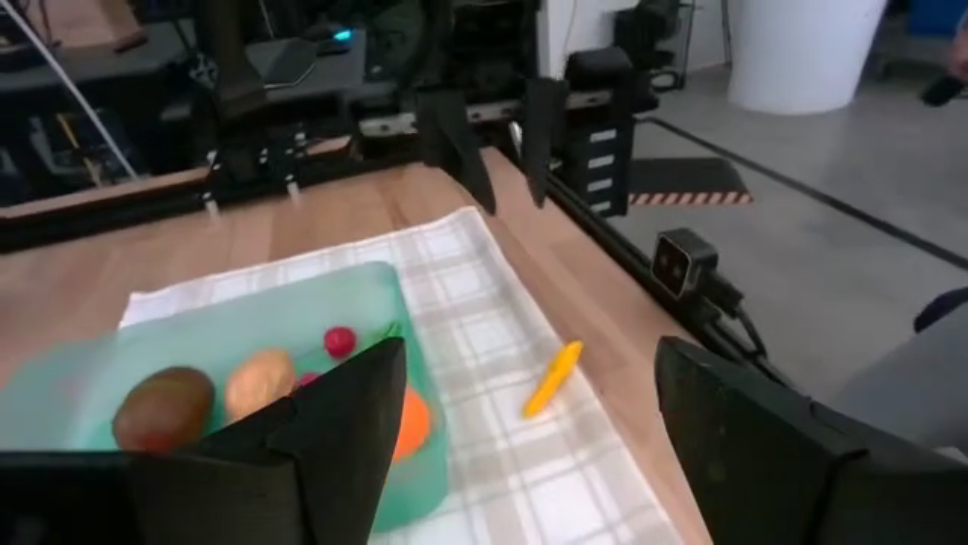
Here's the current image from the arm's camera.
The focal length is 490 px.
Prompt: If the end effector travels 30 cm straight along where it's pointed, does it stop short of the small red ball at (341,338)? True or false?
Response: False.

Prompt: If the end effector travels 9.2 cm straight along where it's pointed, does it stop short of the produce at (162,415)? True or false?
Response: True.

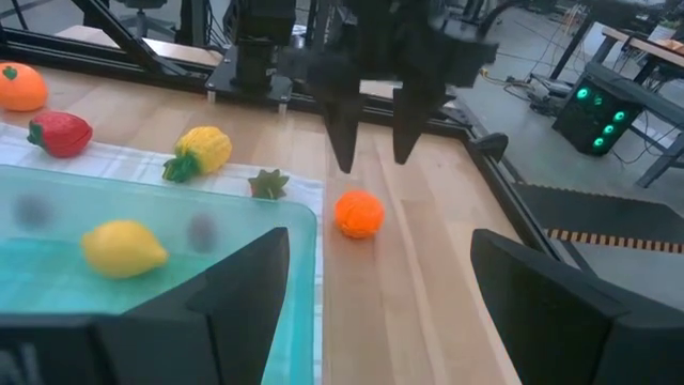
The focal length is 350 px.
Prompt: If the end effector travels 11 cm straight along where it's pointed, does it stop short of the red strawberry at (60,132)? True or false?
Response: True.

Prompt: If the end effector travels 20 cm straight along where it's pointed, does it stop short of the yellow pear-shaped fruit at (124,251)? True or false?
Response: False.

